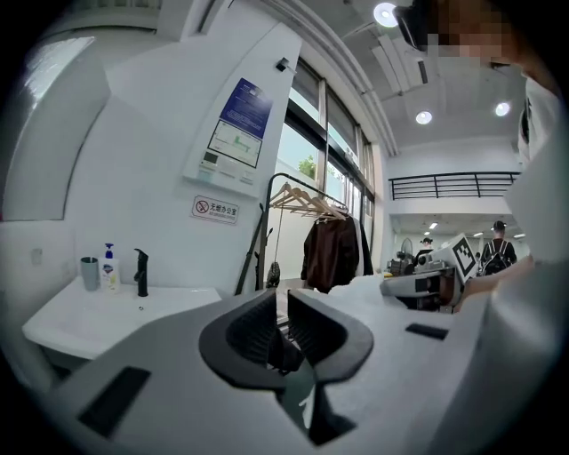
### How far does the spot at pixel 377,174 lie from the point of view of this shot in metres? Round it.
3.61

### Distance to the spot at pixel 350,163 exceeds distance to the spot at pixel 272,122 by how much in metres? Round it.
1.47

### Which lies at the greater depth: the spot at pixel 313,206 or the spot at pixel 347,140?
spot at pixel 347,140

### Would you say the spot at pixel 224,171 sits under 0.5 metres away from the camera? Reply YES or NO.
NO

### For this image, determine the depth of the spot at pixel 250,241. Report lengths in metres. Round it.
0.82

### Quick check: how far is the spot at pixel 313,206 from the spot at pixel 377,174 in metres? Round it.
3.99

